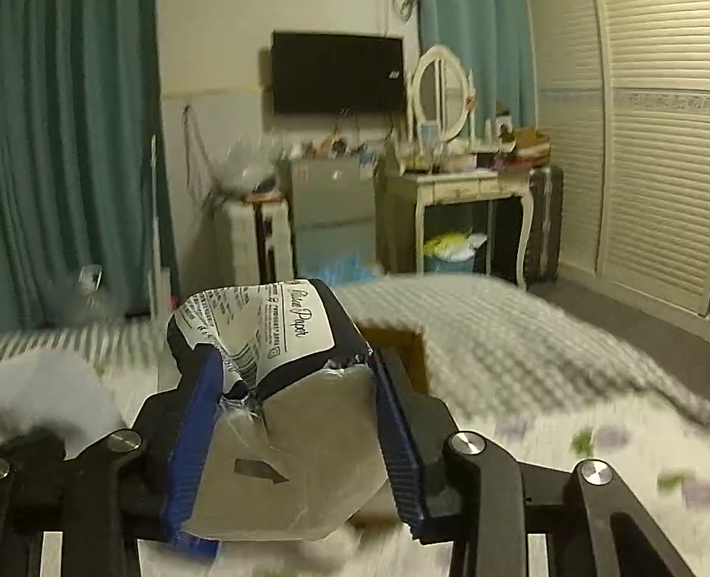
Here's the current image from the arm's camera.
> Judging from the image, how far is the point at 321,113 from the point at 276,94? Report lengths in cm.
25 centimeters
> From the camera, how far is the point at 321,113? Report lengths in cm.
206 centimeters
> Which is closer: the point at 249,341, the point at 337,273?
the point at 249,341
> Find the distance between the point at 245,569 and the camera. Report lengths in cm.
30 centimeters
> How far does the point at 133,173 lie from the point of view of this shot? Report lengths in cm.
188 centimeters
